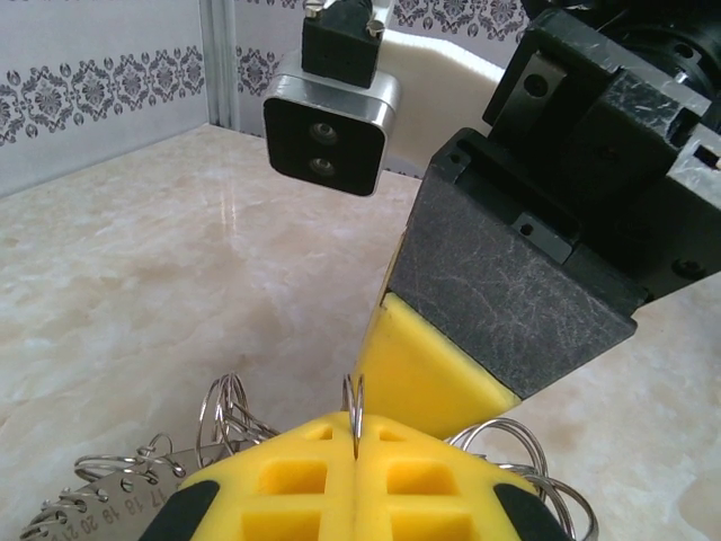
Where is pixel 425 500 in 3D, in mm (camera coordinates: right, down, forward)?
(10, 31, 61)

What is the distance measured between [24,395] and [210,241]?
0.651 feet

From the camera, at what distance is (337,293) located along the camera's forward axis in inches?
14.75

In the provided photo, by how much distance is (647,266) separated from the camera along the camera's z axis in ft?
0.347

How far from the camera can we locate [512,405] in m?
0.091

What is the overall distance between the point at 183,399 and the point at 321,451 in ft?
0.746

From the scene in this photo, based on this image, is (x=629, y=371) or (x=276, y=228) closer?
(x=629, y=371)

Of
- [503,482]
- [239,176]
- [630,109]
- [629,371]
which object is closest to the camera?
[503,482]

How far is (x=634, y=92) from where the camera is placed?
0.092 metres

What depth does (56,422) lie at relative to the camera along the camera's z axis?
0.251 m

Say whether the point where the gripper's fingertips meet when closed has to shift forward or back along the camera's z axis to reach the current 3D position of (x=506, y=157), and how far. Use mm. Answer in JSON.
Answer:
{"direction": "forward", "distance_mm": 25}

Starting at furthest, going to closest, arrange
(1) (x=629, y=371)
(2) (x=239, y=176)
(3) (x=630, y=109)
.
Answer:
(2) (x=239, y=176)
(1) (x=629, y=371)
(3) (x=630, y=109)

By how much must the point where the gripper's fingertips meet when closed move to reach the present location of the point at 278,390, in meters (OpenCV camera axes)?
(-0.049, 0.041, 0.192)

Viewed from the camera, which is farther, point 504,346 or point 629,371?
point 629,371

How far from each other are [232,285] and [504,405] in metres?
0.309

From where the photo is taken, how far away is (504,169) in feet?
0.379

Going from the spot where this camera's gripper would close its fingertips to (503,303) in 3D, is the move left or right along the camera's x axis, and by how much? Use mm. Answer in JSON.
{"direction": "right", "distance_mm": 32}

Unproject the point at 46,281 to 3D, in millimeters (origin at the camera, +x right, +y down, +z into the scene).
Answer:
(-245, 6, 350)

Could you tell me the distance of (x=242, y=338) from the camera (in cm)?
32.1

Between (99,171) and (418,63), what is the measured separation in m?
0.507

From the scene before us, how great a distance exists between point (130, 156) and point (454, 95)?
0.545 m

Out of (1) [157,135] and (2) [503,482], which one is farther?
(1) [157,135]

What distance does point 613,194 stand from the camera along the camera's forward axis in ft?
0.335

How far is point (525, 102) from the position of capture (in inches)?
4.31

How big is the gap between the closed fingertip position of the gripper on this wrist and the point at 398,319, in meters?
0.026

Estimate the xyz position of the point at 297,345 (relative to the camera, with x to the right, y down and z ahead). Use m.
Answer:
(-0.040, 0.051, 0.320)

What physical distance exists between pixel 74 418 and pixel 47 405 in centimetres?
2.1
